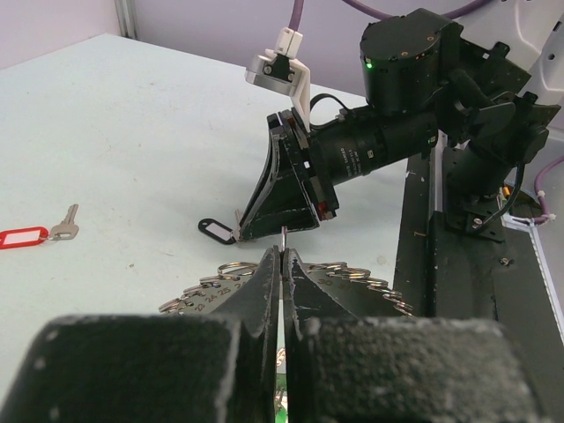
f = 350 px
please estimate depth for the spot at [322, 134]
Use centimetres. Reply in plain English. The spot at [322, 134] sits about 29.8 centimeters away.
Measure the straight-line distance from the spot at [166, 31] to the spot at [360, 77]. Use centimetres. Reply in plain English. Looks like 46.9 centimeters.
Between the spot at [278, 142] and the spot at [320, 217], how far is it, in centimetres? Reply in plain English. Roughly 8.0 centimeters in a straight line.
